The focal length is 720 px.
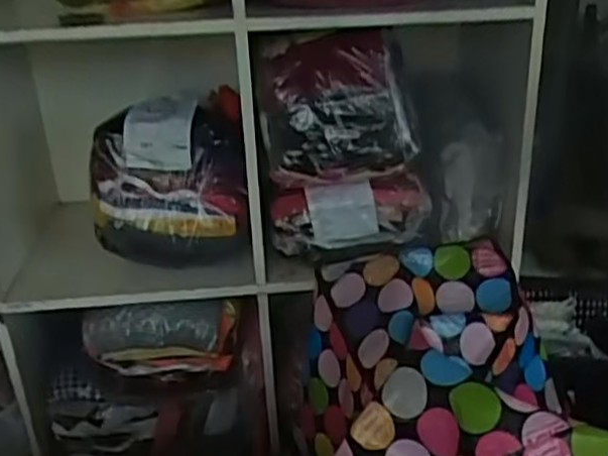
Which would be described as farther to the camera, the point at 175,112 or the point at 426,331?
the point at 175,112

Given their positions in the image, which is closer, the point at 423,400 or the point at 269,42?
the point at 423,400

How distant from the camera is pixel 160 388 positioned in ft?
4.206

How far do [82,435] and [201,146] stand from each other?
582 mm

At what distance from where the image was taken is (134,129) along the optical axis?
114.4cm

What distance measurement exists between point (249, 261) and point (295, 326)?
0.160m

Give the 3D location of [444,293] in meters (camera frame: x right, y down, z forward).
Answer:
(0.198, 0.092, 1.016)

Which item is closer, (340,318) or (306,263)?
(340,318)

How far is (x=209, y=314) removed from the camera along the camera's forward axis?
1.229m

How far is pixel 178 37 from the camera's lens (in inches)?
43.75

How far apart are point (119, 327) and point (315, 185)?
15.82 inches

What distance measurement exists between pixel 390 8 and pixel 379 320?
518mm

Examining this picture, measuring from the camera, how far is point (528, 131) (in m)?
1.190

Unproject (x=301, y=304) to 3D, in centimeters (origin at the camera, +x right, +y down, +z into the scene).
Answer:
(-0.3, 13.2, 125.9)

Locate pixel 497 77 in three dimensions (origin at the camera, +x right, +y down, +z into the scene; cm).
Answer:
(31.2, -24.3, 115.5)

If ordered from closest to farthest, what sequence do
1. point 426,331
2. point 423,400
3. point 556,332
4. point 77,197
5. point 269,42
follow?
point 423,400, point 426,331, point 269,42, point 77,197, point 556,332

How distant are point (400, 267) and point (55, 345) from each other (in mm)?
620

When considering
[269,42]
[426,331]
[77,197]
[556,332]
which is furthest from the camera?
[556,332]

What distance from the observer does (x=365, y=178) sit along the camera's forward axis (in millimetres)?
1175

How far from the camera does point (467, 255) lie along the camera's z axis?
1076mm

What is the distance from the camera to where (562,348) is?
1.857 metres

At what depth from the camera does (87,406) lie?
1318 millimetres

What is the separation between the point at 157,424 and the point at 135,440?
0.053m
